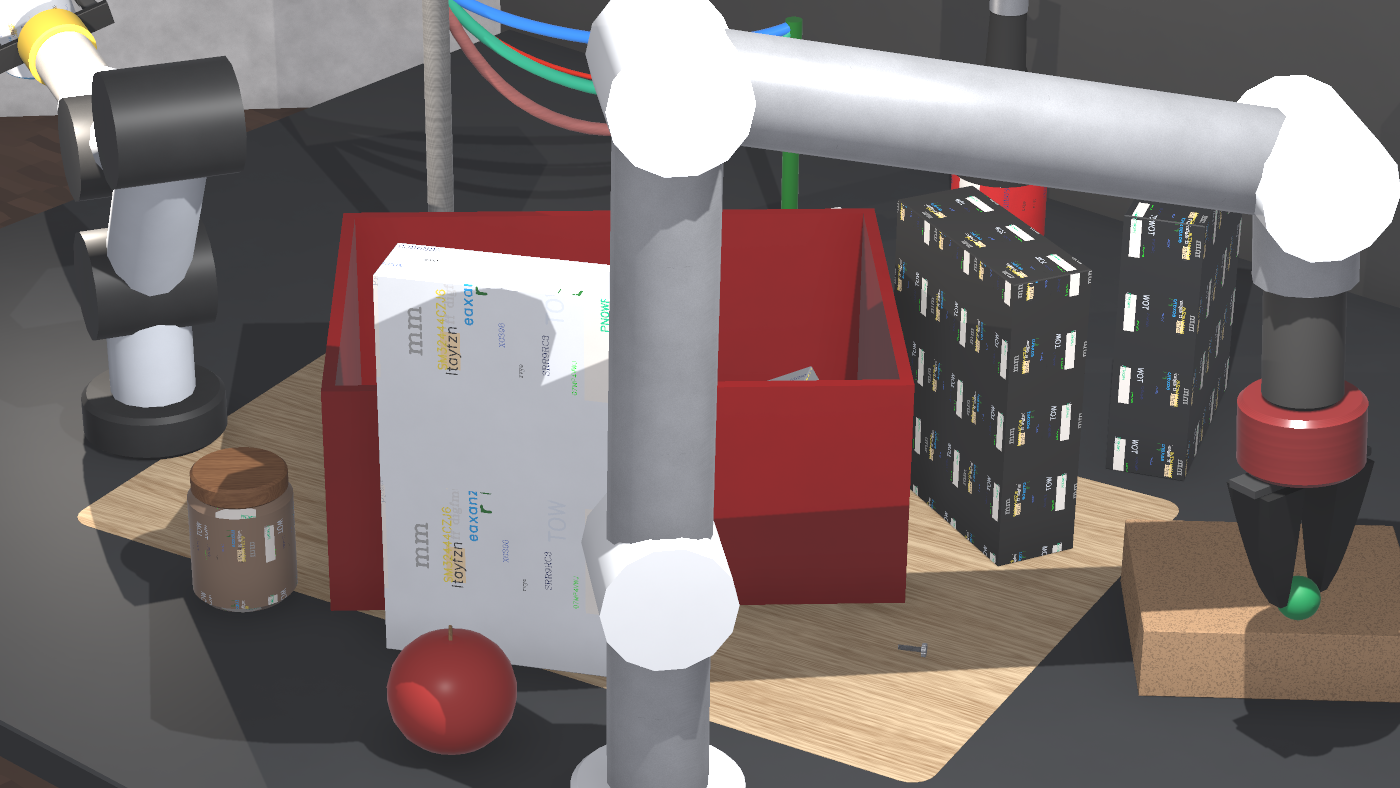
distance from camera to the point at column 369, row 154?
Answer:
3.06 m
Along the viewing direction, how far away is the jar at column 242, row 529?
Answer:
2.28 m
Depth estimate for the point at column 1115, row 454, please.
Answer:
2.51 m
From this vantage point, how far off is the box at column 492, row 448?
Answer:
2.19 m
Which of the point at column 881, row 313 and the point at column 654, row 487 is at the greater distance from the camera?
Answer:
The point at column 881, row 313
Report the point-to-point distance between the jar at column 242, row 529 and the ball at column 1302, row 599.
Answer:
0.72 m
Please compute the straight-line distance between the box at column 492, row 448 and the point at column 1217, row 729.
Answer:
0.51 m
